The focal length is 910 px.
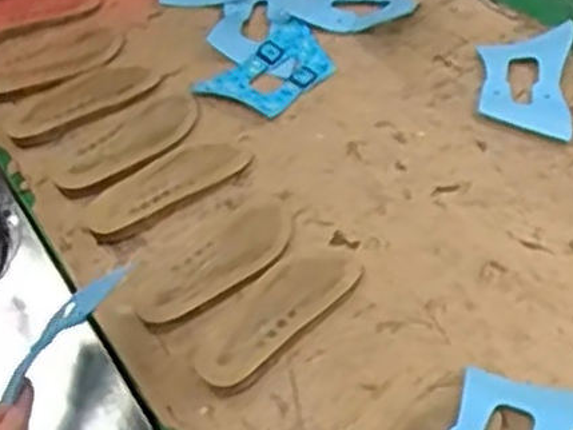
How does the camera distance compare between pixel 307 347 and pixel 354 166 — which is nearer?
pixel 307 347

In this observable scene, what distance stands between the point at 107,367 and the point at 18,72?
1.602 feet

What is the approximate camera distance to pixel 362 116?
1.150m

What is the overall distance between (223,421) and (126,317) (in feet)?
0.529

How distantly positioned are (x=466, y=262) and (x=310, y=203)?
0.635 feet

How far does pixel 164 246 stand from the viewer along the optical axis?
3.452ft

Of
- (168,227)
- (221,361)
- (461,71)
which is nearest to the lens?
(221,361)

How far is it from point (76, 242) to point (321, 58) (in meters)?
0.407

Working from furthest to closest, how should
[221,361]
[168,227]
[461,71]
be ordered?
[461,71] → [168,227] → [221,361]

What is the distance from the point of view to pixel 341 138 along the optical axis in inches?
44.43

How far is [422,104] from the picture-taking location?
1157 millimetres

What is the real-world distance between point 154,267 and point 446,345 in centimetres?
33.0

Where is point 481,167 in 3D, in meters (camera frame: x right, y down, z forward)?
(0.233, -0.057, 1.084)

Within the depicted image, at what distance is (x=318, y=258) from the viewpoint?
3.338 feet

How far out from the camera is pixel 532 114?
3.653 ft

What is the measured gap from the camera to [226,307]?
3.237 feet

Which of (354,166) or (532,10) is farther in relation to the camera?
(532,10)

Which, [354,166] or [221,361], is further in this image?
[354,166]

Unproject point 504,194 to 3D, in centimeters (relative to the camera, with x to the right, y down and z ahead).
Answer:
(25.4, -2.4, 105.8)

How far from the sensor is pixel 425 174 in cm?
108.6

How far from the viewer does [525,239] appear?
1.013 meters

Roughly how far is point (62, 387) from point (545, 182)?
1.922 feet

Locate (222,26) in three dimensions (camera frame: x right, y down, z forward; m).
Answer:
(-0.089, -0.264, 1.264)
